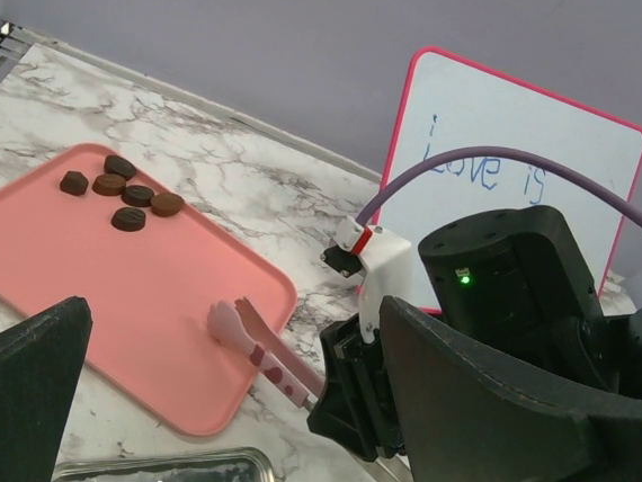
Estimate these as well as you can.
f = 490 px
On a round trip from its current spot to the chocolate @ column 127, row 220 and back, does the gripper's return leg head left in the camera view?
No.

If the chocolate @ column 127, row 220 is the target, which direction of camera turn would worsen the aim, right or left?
Right.

